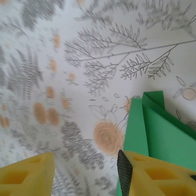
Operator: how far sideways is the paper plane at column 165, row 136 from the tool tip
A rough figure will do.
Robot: right 6 cm
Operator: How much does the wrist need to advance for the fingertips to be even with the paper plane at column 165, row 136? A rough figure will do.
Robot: 3 cm
